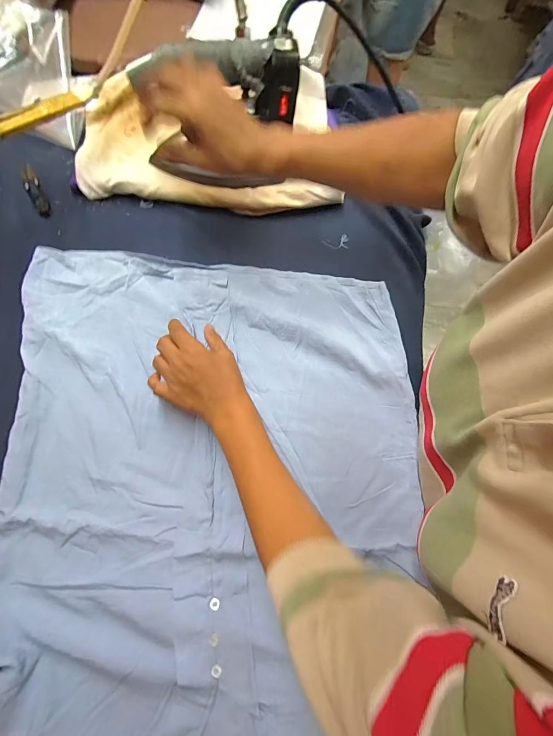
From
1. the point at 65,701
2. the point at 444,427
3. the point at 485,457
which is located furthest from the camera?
the point at 65,701

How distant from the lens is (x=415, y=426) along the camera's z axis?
38.1 cm

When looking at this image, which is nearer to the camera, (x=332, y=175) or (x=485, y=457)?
(x=485, y=457)

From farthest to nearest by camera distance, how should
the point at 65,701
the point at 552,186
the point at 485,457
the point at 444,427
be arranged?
the point at 65,701 > the point at 444,427 > the point at 485,457 > the point at 552,186

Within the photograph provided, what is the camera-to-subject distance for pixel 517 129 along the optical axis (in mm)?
213

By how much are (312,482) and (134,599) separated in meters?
0.231

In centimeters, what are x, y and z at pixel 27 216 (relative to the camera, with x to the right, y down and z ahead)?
(-36.7, -22.4, 46.1)

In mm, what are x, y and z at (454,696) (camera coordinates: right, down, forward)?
(76, 140, 133)

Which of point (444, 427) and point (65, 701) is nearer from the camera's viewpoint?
point (444, 427)

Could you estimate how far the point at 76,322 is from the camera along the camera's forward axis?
0.416m

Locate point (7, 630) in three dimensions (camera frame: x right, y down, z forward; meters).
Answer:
(-0.274, 0.268, 0.318)

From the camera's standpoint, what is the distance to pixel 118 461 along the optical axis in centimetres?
38.1

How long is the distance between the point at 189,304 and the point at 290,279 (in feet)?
0.474

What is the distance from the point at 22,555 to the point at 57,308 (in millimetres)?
297

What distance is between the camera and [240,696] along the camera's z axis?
1.042 feet

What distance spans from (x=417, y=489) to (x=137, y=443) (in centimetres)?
34.2

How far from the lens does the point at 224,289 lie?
0.433 metres

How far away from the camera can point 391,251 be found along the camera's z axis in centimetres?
45.8

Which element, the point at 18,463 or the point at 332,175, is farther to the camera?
the point at 18,463

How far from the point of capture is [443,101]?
5.499 feet

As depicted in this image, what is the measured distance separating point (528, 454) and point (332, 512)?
0.233 metres

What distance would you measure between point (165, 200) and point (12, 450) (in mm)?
388

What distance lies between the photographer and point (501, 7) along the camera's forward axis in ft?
5.803
